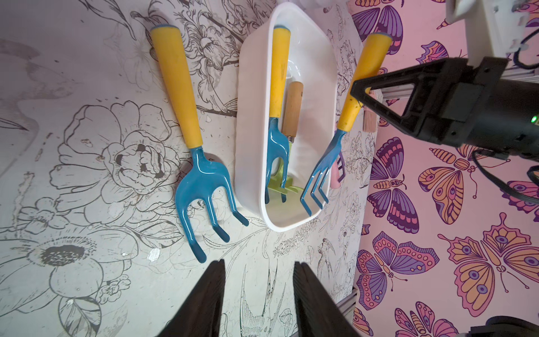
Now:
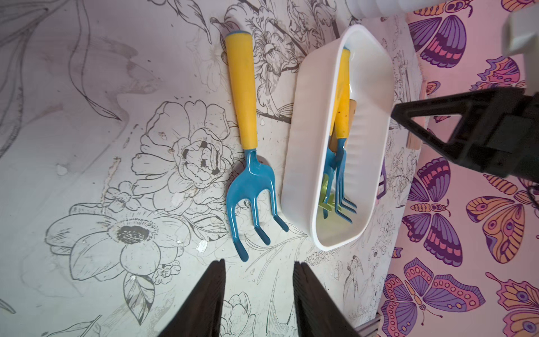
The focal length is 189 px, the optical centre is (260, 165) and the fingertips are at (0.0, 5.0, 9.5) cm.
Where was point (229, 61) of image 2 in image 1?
[158, 57]
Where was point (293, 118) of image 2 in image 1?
[241, 111]
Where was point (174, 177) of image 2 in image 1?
[109, 186]
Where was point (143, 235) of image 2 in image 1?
[77, 253]
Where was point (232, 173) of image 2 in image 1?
[180, 175]
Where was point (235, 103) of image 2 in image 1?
[172, 101]
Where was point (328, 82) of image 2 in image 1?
[264, 63]
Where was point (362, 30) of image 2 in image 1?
[293, 8]
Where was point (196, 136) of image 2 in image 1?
[130, 139]
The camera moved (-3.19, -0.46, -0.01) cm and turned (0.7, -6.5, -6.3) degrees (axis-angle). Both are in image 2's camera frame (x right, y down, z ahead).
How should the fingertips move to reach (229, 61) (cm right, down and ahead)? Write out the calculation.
In image 1: (158, 57)
Lens distortion: small
With the camera's turn undone = (158, 57) rotated by (-0.7, 6.5, 6.3) degrees = (196, 56)
Parallax in x = 196 - 229 = -33 px
Pixels from centre = 196 - 260 = -64 px
Depth = (focal length * move right - pixels from centre * move ahead) / parallax = (189 * (-3.19) - (-64) * (-0.01)) / (-33) = (-602.91 - 0.64) / (-33) = -603.55 / (-33) = 18.3 cm
Right of the camera: about -3.0 cm
Down from the camera: about -9.4 cm
Offset = (right, down, depth) - fingertips = (-3.0, -9.4, 18.3) - (0.0, 5.0, 9.5) = (-3.0, -14.4, 8.8) cm
Between the fingers? no
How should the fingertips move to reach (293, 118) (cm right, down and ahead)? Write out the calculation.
In image 1: (241, 111)
Lens distortion: small
With the camera's turn undone = (241, 111) rotated by (-0.7, 6.5, 6.3) degrees = (268, 113)
Parallax in x = 268 - 293 = -25 px
Pixels from centre = 268 - 260 = 8 px
Depth = (focal length * move right - pixels from centre * move ahead) / parallax = (189 * (-3.19) - 8 * (-0.01)) / (-25) = (-602.91 - (-0.08)) / (-25) = -602.83 / (-25) = 24.1 cm
Right of the camera: about 4.2 cm
Down from the camera: about -5.6 cm
Offset = (right, down, depth) - fingertips = (4.2, -5.6, 24.1) - (0.0, 5.0, 9.5) = (4.2, -10.6, 14.6) cm
Between the fingers? no
